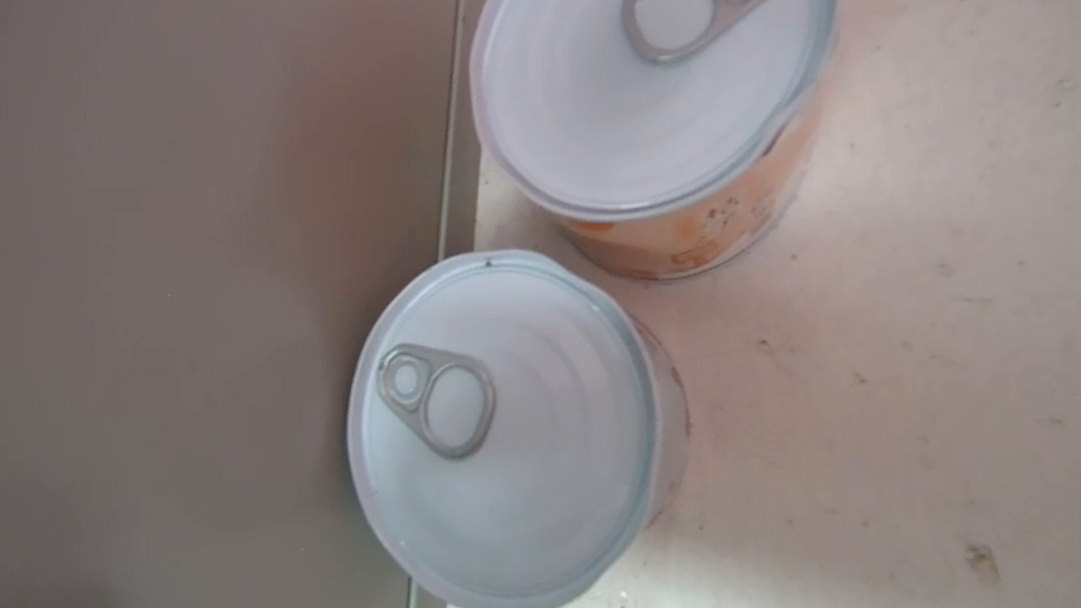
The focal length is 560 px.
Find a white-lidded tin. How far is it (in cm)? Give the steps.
Location: (519, 414)
Edge pixels: (391, 554), (618, 305)
Size in the image = √((618 - 391)² + (554 - 305)²) = 337 px
Real size ≈ 7.6 cm
Distance from the camera = focal length × real size / size in the image = 560 × 7.6 / 337 = 12.6 cm
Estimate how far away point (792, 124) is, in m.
0.106
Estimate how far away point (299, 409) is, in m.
0.138
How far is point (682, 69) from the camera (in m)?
0.115
